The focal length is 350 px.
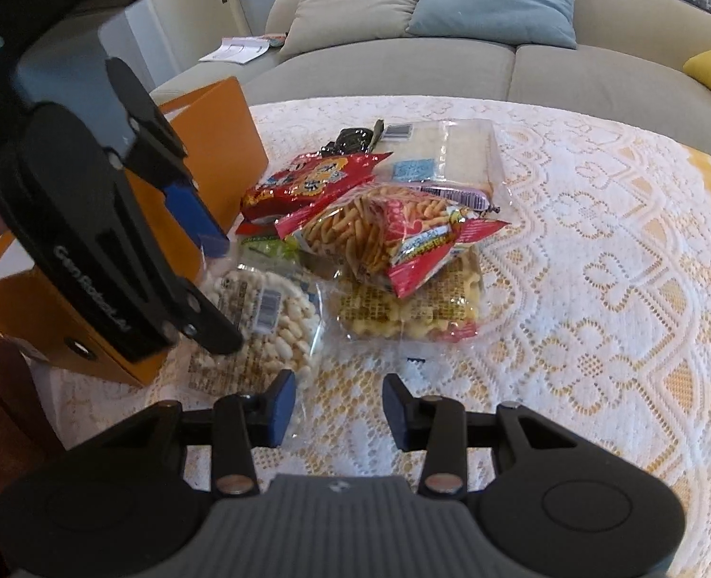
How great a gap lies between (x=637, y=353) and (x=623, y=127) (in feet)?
1.136

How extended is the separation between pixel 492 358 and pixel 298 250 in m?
0.119

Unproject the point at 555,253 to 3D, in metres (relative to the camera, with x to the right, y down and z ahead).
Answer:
(0.137, -0.025, 0.216)

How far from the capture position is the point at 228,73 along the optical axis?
33.73 inches

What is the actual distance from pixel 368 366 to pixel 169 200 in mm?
138

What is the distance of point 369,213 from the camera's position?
17.2 centimetres

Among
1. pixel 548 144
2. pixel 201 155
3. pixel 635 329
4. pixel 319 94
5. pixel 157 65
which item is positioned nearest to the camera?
pixel 635 329

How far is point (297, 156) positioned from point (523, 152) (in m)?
0.237

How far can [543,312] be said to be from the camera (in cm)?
18.9

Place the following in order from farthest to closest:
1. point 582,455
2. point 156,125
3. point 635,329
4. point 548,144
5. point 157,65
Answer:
point 157,65, point 548,144, point 635,329, point 156,125, point 582,455

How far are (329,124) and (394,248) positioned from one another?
348mm

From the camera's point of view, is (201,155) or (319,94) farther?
(319,94)

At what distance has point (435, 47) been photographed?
2.110ft

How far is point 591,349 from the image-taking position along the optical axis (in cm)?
16.5

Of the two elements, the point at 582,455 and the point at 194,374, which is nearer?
the point at 582,455

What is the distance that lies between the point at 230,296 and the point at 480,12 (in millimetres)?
888

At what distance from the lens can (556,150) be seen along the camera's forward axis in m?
0.303

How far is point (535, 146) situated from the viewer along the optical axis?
1.022ft

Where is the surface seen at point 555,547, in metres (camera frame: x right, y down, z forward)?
(0.031, 0.038, 0.037)

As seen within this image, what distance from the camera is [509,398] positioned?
16.1cm

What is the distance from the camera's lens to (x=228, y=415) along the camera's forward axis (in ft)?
0.261

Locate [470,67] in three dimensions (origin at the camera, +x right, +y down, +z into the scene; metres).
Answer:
(0.218, -0.411, 0.547)

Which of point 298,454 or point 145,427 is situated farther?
point 298,454
